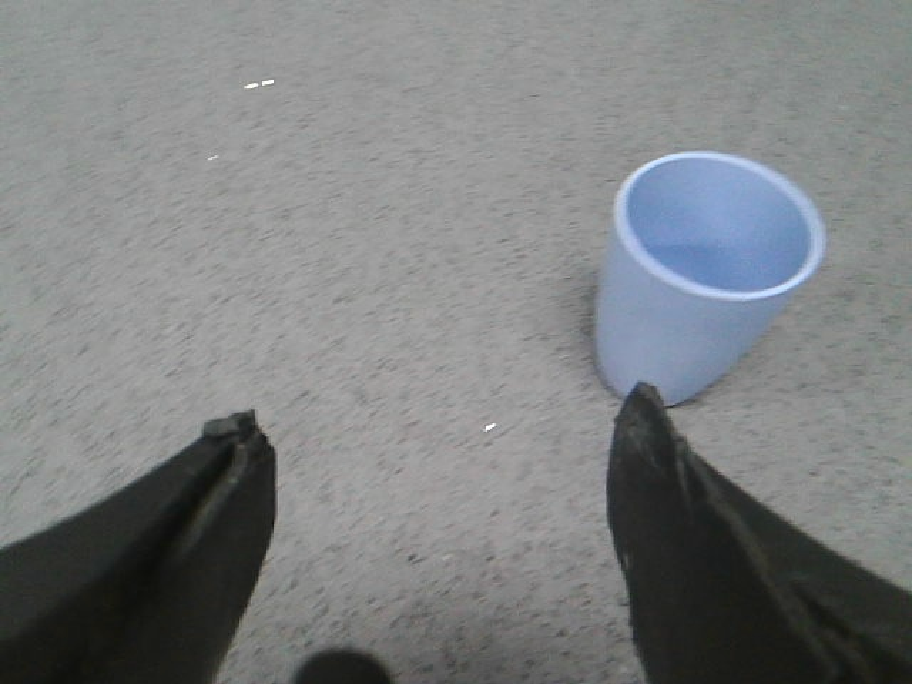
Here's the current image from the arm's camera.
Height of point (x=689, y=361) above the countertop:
5.5 centimeters.
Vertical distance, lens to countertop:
29.8 centimeters.
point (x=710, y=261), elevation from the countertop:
5.4 centimeters.
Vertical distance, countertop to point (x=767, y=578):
22.4 centimeters.
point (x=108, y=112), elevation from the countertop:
0.0 centimeters.
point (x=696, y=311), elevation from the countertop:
9.4 centimeters.
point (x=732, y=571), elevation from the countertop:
21.9 centimeters.
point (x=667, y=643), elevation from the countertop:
20.2 centimeters.
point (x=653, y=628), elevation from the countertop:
19.8 centimeters.
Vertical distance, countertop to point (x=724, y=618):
21.5 centimeters.
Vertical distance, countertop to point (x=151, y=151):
0.0 centimeters.
